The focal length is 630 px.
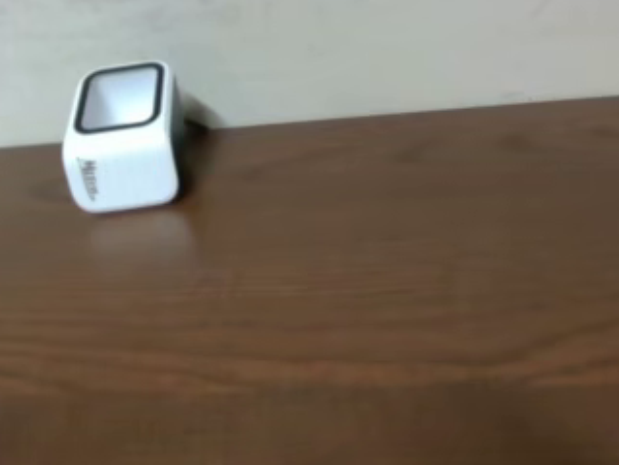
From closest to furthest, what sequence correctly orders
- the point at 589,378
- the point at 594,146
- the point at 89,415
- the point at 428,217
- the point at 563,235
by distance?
the point at 589,378, the point at 89,415, the point at 563,235, the point at 428,217, the point at 594,146

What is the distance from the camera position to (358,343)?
0.34 m

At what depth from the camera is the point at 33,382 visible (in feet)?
1.15

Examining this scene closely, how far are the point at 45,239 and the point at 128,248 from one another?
0.08 meters

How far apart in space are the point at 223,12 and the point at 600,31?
0.32 meters

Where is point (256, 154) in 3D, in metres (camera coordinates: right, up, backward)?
(-0.047, 0.069, -0.550)

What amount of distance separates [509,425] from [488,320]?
0.222 ft

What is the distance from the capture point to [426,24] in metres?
0.54

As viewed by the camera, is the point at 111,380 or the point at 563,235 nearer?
the point at 111,380

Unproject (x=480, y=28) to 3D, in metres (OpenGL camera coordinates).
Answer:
(0.146, 0.175, -0.531)

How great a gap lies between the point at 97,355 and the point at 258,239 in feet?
0.43

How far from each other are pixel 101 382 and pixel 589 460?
0.798 feet

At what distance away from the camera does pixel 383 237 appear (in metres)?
0.42

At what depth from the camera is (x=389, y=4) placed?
0.53m

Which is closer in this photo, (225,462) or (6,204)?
(225,462)

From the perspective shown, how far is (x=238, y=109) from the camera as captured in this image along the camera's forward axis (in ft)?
1.97

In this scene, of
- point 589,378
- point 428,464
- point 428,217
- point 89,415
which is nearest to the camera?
point 428,464

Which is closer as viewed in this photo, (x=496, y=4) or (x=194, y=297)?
(x=194, y=297)

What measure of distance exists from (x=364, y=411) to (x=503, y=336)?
0.09 metres

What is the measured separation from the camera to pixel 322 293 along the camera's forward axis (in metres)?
0.38

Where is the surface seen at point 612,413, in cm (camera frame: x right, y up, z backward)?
(13.5, -8.0, -28.3)

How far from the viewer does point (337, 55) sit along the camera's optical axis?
0.56 m

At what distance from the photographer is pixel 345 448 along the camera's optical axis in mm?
287
